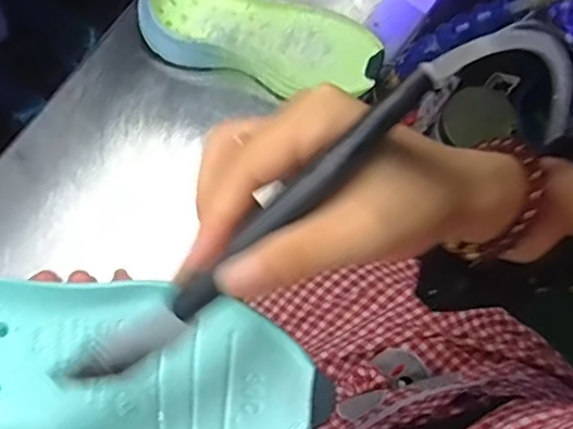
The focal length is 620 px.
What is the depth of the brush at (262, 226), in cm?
22.1
